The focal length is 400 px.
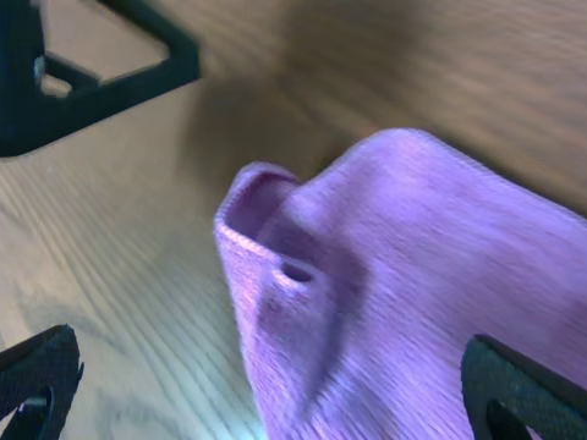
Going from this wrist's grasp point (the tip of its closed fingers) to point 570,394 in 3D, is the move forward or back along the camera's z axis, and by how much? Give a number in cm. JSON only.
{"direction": "back", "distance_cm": 2.7}

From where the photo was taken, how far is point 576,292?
0.154 metres

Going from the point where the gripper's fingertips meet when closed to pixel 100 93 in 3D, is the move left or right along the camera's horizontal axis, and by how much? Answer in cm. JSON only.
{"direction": "left", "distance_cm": 4.9}

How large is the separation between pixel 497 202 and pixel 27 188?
34.1 cm

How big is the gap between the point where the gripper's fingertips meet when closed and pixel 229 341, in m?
0.133

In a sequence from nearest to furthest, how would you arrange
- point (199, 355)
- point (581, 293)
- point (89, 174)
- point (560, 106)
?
point (581, 293)
point (560, 106)
point (199, 355)
point (89, 174)

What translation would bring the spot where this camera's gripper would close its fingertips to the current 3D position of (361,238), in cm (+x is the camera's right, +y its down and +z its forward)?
(3.6, -2.6, 8.0)

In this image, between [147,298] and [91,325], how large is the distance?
4.8 cm

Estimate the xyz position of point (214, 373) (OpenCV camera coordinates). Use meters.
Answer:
(-0.044, 0.085, 0.218)

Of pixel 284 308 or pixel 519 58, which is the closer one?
pixel 284 308

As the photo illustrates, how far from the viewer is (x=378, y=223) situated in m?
0.176

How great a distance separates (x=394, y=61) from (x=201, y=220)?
0.488 feet

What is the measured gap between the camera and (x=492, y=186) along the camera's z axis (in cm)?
17.0

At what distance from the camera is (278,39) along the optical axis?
0.265 m

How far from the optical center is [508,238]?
6.47 inches

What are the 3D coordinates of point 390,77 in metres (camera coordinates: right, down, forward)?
(0.055, -0.081, 0.229)

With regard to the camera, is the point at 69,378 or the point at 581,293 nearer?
the point at 69,378

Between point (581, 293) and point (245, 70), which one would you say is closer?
point (581, 293)

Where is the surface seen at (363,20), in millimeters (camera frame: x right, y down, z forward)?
(43, -123, 245)

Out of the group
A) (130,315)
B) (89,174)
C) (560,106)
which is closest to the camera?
(560,106)

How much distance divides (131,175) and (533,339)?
0.833 ft

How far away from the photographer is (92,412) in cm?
23.9

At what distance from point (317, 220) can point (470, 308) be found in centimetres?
7.0

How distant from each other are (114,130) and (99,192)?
51 millimetres

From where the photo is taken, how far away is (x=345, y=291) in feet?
0.553

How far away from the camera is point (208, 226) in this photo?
0.245 meters

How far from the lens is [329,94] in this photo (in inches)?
9.45
